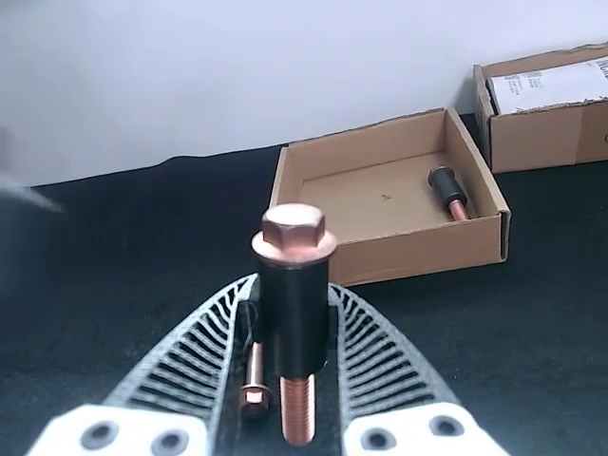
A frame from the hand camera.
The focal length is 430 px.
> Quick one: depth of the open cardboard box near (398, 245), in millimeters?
273 mm.
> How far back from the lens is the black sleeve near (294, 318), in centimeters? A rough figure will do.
12 cm.
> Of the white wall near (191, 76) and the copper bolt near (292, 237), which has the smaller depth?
The copper bolt.
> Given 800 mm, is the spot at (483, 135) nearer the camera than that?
Yes.
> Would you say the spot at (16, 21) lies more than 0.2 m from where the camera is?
Yes.
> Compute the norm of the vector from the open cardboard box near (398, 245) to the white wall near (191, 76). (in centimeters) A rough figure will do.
33 cm.
